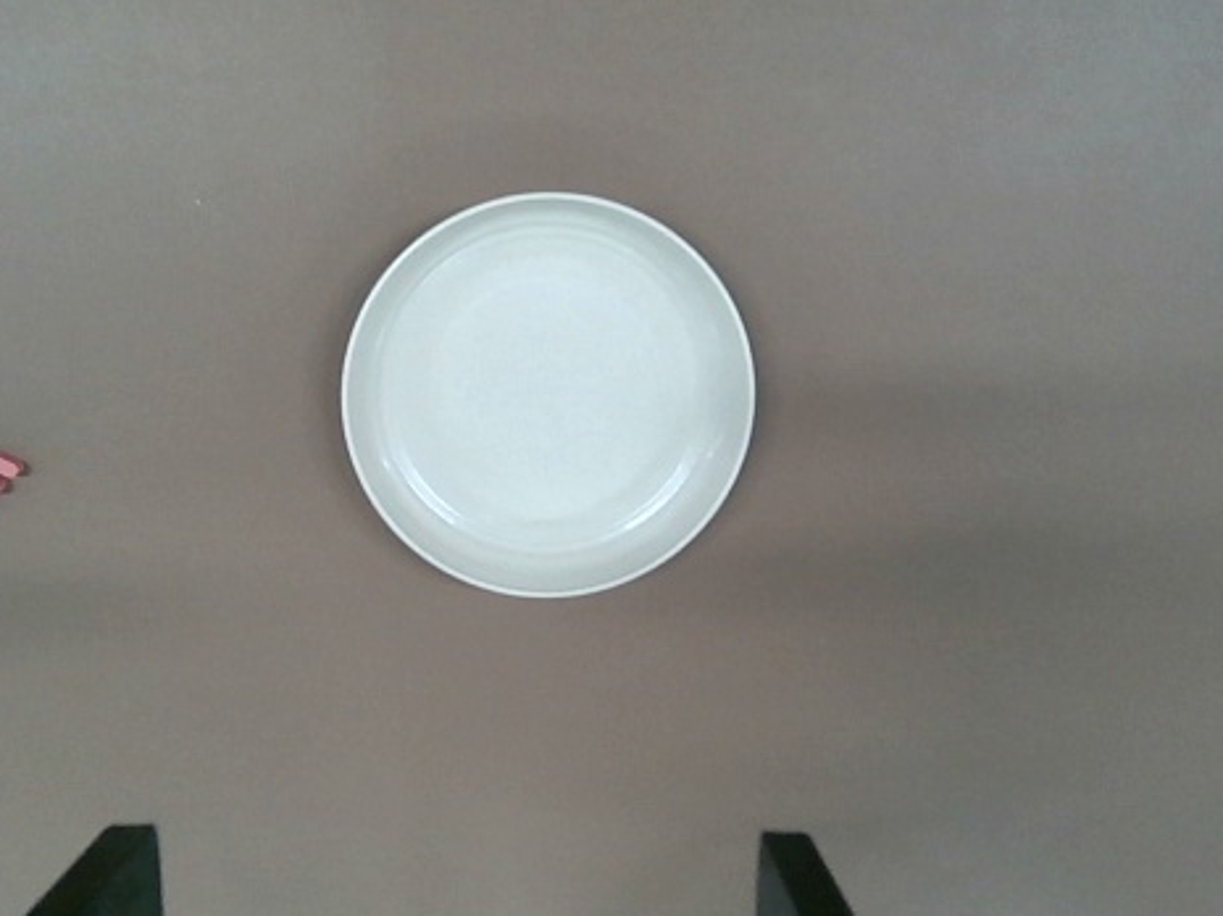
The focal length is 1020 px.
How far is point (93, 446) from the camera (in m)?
0.513
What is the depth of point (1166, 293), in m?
0.501
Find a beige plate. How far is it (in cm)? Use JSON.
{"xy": [551, 396], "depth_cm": 50.6}
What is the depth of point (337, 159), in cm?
47.6
